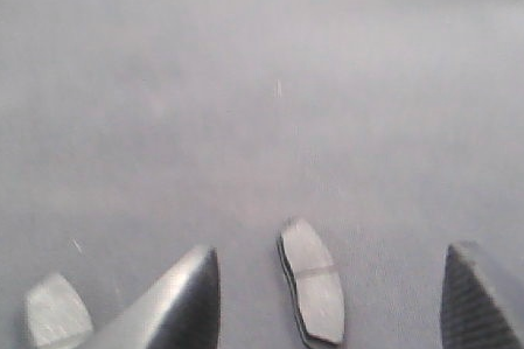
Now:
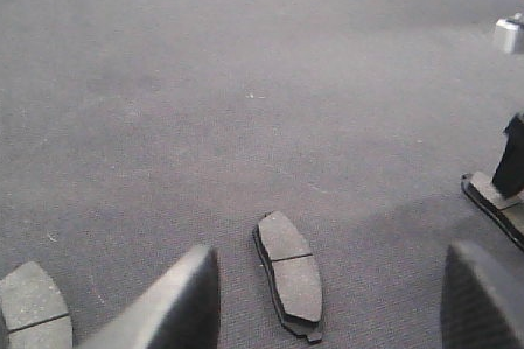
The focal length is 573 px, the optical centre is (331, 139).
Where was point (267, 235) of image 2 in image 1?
[290, 244]
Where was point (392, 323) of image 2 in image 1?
[416, 344]
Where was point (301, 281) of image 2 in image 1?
[323, 297]
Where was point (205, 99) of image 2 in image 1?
[233, 92]
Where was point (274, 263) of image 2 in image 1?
[297, 276]
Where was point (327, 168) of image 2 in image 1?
[354, 170]
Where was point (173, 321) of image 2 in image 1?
on the gripper
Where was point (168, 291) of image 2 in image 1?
on the gripper
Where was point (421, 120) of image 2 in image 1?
[455, 114]
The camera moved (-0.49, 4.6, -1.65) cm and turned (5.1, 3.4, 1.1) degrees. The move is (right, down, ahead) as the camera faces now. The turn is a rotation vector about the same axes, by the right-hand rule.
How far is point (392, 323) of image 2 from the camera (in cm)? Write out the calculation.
Match in image 1: (416, 344)
Lens distortion: small
Corrected for the turn = (416, 344) rotated by (-5.1, -3.4, -1.1) degrees = (388, 400)
Parallax in y = 400 − 323 = 77 px
Pixels from centre = 400 − 139 = 261 px
Depth = (focal length × move down − pixels from centre × move ahead) ÷ parallax = (573 × 4.6 − 261 × (-1.65)) ÷ 77 = (2635.8 − (-430.65)) ÷ 77 = 3066.45 ÷ 77 = 39.8 cm
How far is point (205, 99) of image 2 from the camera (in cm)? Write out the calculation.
Match in image 1: (233, 92)
Lens distortion: small
Corrected for the turn = (233, 92) rotated by (-5.1, -3.4, -1.1) degrees = (198, 145)
Parallax in y = 145 − 99 = 46 px
Pixels from centre = 145 − 139 = 6 px
Depth = (focal length × move down − pixels from centre × move ahead) ÷ parallax = (573 × 4.6 − 6 × (-1.65)) ÷ 46 = (2635.8 − (-9.9)) ÷ 46 = 2645.7 ÷ 46 = 57.5 cm
